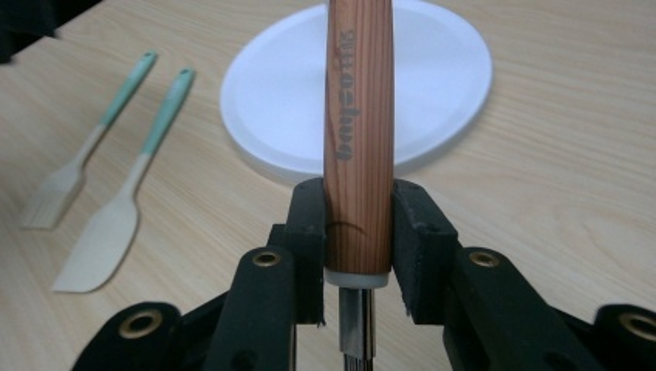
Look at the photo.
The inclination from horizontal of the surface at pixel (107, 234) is 2°.
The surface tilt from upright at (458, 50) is 87°.
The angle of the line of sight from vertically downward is 35°.
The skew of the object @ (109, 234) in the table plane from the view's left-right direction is 80°.
